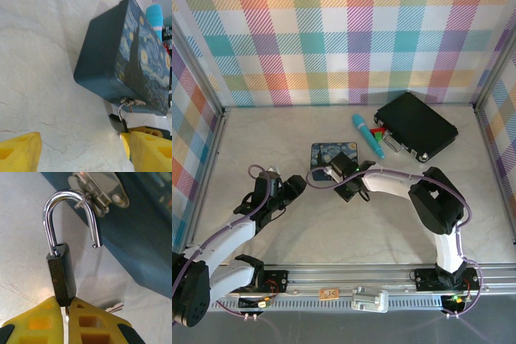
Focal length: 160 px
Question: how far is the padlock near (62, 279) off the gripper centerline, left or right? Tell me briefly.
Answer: Approximately 0.2 cm to the left.

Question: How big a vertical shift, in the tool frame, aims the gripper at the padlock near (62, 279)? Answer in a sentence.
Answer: You need 2.4 cm up.

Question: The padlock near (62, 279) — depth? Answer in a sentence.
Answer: Its depth is about 8.0 cm.

